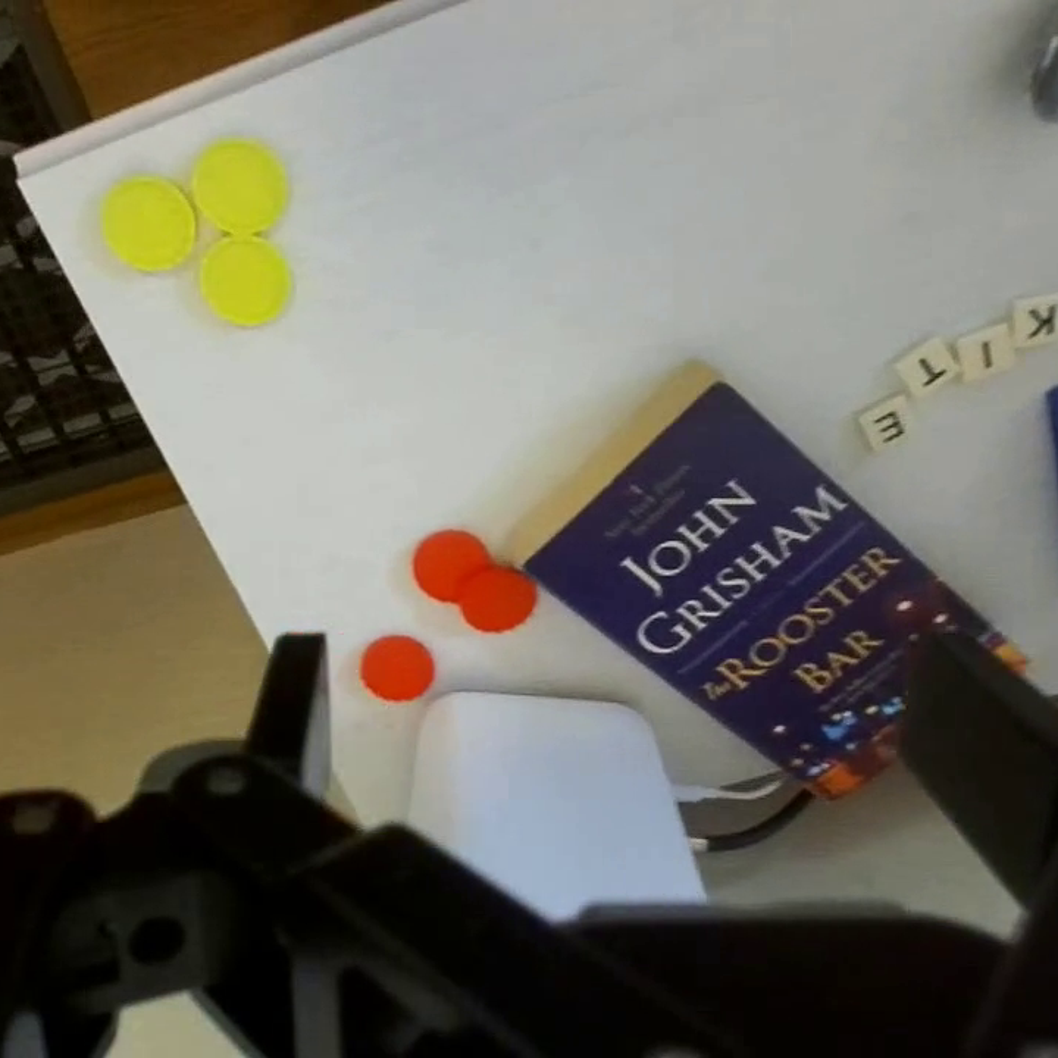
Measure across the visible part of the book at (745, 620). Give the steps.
True size ≈ 10.2 cm
Edges: (681, 690), (856, 500)
Size in pixels = √((856 - 681)² + (690 - 500)²) = 258 px
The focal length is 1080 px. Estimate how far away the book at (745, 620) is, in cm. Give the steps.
Distance from the camera = focal length × true size / size in pixels = 1080 × 10.2 / 258 = 42.7 cm
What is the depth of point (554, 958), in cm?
8.2
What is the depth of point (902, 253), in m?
0.38
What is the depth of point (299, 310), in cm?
39.3
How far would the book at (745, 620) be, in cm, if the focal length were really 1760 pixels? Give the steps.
Distance from the camera = focal length × true size / size in pixels = 1760 × 10.2 / 258 = 69.6 cm
